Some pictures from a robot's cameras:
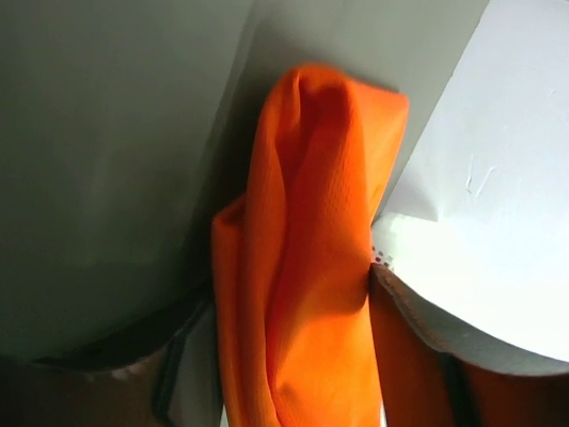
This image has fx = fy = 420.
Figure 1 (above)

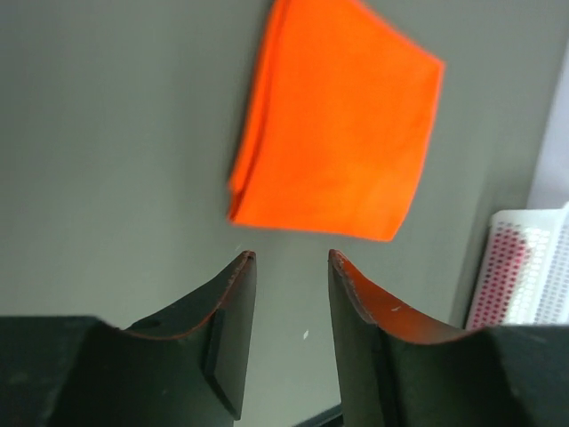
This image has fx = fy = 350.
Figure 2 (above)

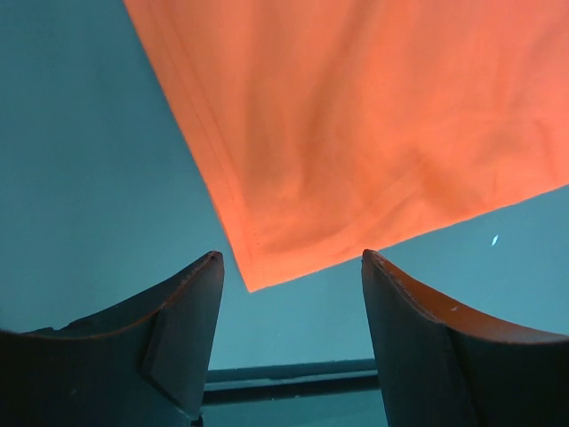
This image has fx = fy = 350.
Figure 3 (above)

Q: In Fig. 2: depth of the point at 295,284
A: Roughly 35 centimeters.
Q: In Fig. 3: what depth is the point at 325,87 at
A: Roughly 18 centimeters.
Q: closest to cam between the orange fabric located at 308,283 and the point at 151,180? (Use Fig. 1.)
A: The point at 151,180.
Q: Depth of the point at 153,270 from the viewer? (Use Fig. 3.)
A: Roughly 21 centimeters.
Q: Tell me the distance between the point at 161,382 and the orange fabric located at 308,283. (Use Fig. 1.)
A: Roughly 6 centimeters.
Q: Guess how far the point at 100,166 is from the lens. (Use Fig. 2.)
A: Roughly 22 centimeters.
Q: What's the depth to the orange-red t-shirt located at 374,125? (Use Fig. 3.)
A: Roughly 20 centimeters.
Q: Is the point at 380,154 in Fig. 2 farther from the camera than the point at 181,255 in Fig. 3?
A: Yep.
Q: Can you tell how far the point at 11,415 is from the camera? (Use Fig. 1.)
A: Roughly 4 centimeters.
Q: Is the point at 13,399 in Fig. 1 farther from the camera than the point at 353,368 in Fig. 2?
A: Nope.
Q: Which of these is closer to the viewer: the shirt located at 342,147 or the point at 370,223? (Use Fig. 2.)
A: The shirt located at 342,147.
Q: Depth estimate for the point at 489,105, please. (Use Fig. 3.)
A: Roughly 20 centimeters.
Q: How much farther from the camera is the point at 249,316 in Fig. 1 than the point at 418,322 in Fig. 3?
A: 3 centimeters.
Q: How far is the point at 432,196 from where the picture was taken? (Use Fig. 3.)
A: Roughly 23 centimeters.
